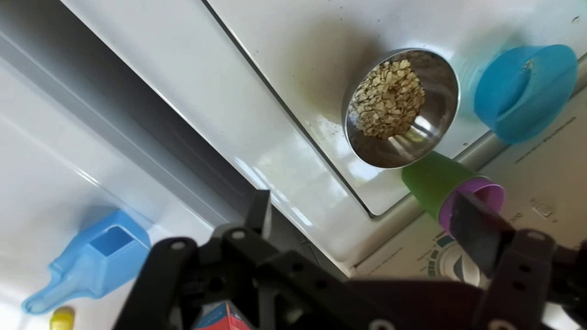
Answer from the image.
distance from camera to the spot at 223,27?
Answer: 30.0 cm
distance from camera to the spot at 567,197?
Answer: 39.7 cm
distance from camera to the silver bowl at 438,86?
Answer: 34.1 cm
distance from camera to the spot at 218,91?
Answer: 32.4 cm
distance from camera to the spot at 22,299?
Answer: 37.3 cm
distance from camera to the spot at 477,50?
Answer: 38.9 cm
